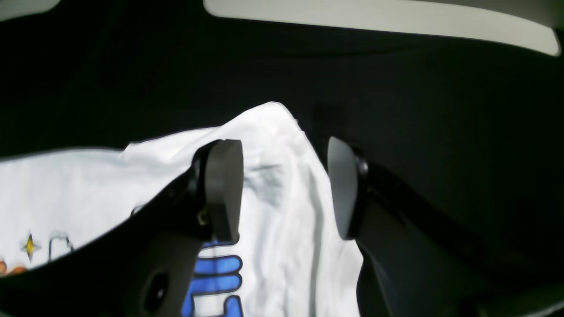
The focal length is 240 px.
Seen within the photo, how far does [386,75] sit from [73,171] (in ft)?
1.357

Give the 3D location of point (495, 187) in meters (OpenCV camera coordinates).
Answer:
(0.256, 0.035, 0.288)

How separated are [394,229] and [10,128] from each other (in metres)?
0.446

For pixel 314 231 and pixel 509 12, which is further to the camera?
pixel 509 12

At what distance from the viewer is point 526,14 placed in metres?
0.356

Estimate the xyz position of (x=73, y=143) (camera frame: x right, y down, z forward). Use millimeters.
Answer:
(-258, -19, 295)

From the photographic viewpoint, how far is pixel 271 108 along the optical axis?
29.8cm

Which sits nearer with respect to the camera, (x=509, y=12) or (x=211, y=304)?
(x=211, y=304)

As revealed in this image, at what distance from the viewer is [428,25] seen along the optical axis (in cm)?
35.3

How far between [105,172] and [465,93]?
46.9 cm

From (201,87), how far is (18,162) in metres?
0.237

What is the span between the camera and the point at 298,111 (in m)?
0.312

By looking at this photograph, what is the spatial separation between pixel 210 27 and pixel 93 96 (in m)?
0.182

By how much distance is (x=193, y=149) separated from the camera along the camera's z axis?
290 millimetres

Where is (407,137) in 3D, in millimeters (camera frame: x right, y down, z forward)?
(157, -27, 304)

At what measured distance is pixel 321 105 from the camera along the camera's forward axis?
31.5 cm

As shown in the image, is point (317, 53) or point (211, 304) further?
point (317, 53)

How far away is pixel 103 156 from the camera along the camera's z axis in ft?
0.951

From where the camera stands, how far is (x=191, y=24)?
1.139 feet

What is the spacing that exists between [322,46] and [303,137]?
0.468 feet

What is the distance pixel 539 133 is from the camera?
30.8cm
